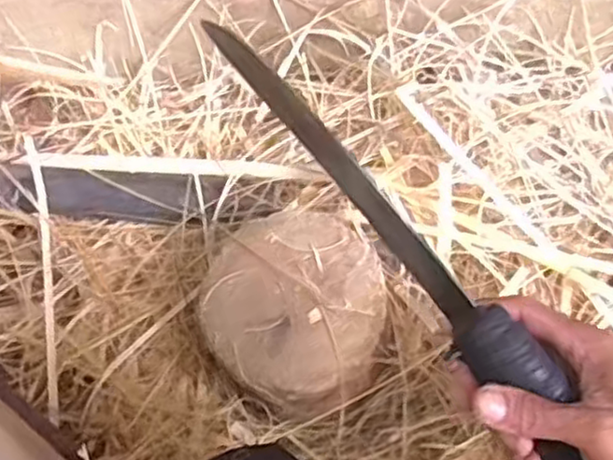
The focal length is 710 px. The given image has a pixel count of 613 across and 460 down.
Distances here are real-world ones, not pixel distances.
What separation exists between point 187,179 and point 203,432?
0.38 meters

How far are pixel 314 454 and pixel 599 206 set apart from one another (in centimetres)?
55.0

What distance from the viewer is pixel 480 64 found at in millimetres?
1125

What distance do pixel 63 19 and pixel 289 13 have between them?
15.47 inches

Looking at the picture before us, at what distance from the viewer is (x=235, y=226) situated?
3.457ft

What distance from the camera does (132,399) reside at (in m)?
1.03

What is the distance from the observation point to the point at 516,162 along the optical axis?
1028 millimetres

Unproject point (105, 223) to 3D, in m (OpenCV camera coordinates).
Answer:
(-0.331, -0.012, 1.168)

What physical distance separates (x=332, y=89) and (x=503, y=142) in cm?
30.8

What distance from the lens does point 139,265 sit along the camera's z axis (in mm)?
1137

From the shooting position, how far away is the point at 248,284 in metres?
0.94

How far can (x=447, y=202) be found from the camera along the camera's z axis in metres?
0.98

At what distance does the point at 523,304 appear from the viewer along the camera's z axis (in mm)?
421

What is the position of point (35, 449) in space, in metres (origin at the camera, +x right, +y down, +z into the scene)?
(-0.246, 0.198, 0.660)

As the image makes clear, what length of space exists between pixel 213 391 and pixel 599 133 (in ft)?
2.34

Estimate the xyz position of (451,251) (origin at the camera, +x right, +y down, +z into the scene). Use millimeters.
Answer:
(205, 28, 993)

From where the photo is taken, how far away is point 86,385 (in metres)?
1.05
